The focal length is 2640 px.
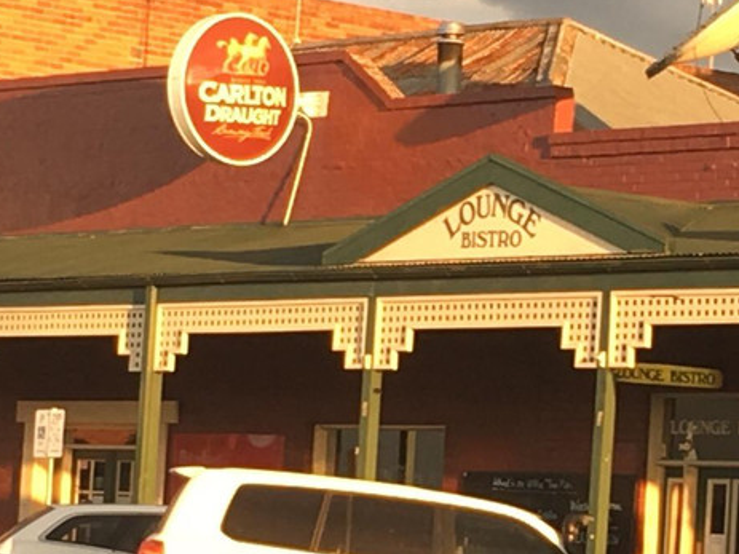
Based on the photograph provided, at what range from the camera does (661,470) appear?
87.2ft

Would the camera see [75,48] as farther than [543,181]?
Yes

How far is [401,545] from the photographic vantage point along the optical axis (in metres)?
19.1

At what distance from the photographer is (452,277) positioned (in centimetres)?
2460

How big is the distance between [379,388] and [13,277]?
5.26 metres

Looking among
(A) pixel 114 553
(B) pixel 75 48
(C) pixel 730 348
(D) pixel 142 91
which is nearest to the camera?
(A) pixel 114 553

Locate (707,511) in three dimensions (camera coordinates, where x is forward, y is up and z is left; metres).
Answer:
(26.43, -2.36, -3.41)

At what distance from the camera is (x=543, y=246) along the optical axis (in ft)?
78.4

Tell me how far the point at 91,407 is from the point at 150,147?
3.17m

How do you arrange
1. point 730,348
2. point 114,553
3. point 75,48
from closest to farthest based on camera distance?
point 114,553 < point 730,348 < point 75,48

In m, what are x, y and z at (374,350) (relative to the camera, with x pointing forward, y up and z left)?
(25.08, -0.70, -0.05)

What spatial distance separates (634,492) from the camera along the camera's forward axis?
2646cm

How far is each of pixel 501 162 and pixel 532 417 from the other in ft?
13.8

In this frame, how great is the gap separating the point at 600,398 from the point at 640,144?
433cm

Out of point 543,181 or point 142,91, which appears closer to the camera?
point 543,181

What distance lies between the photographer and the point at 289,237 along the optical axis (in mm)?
28418

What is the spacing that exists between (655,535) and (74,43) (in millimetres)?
15359

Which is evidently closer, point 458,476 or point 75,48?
point 458,476

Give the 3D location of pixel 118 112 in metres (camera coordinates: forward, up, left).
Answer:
(31.67, 1.96, 2.99)

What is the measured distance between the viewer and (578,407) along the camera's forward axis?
27105 mm

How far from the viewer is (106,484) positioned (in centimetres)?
3150

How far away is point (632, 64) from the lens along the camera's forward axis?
35631 millimetres

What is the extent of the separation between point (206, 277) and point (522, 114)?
3.85 meters
